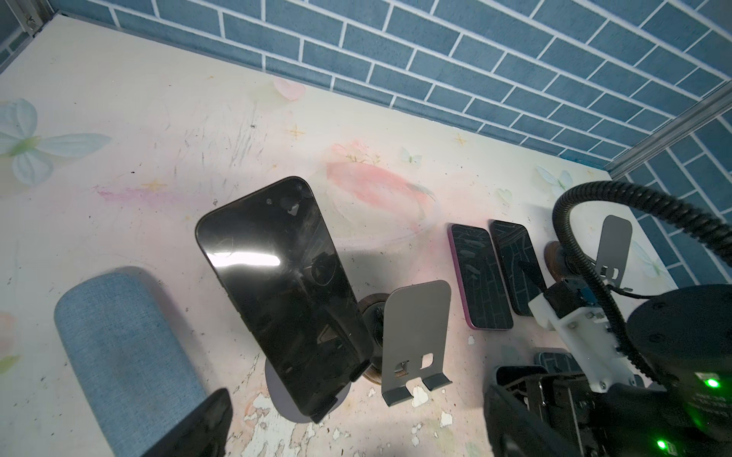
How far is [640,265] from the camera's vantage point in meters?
0.522

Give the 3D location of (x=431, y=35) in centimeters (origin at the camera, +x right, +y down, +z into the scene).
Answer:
(12.6, -33.4, 42.8)

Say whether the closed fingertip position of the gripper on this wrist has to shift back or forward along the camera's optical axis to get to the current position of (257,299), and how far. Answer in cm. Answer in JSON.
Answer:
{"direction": "forward", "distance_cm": 5.9}

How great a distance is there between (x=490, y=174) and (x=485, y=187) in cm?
4.3

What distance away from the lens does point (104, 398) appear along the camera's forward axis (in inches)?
7.14

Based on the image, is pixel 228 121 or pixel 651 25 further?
pixel 651 25

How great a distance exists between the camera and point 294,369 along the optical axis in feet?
0.561

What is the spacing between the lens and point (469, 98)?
523mm

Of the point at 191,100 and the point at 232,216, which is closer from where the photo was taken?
the point at 232,216

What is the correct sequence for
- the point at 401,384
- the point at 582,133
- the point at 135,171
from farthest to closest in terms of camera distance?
the point at 582,133, the point at 135,171, the point at 401,384

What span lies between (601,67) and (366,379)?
2.162 ft

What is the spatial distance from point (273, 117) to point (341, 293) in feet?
1.073

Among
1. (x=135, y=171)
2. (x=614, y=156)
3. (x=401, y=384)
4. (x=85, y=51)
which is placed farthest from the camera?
(x=614, y=156)

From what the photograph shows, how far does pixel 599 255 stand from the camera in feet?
1.231

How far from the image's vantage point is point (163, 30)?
1.361 ft

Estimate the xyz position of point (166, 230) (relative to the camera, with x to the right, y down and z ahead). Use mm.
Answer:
(-205, -20, 277)

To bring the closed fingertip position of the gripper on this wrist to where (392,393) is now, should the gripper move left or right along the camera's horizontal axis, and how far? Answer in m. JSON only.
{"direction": "right", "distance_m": 0.034}

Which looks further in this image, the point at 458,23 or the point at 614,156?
the point at 614,156

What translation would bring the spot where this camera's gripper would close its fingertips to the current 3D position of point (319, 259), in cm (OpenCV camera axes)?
(-2.4, -4.4, 7.9)

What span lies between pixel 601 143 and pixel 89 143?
0.973 metres

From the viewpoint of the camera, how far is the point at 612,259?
0.384 metres

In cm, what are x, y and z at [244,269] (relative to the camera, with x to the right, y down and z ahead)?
(-6.4, 1.0, 14.7)

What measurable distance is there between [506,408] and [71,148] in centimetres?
44.5

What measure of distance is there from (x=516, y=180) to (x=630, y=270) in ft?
0.888

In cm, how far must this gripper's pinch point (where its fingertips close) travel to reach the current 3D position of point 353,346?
10.3

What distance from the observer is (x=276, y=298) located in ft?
0.521

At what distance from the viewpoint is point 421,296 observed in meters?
0.220
